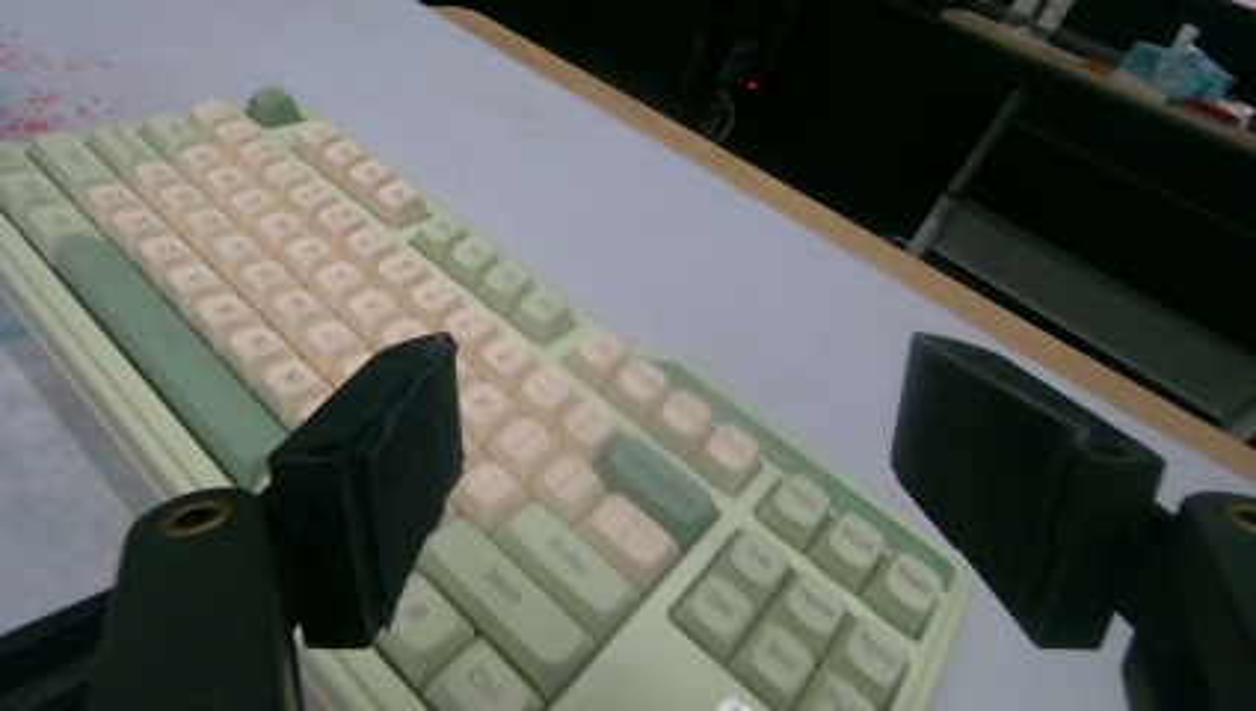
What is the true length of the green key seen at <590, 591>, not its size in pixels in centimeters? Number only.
3.9
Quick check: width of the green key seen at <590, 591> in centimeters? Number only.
1.5
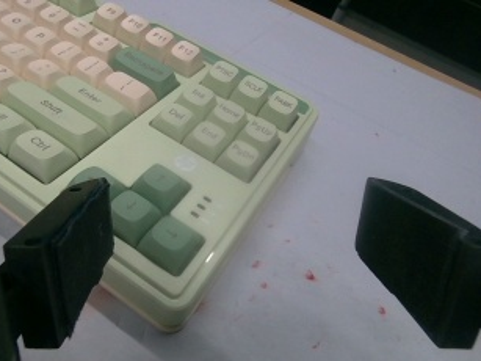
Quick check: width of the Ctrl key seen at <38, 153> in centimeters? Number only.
2.3
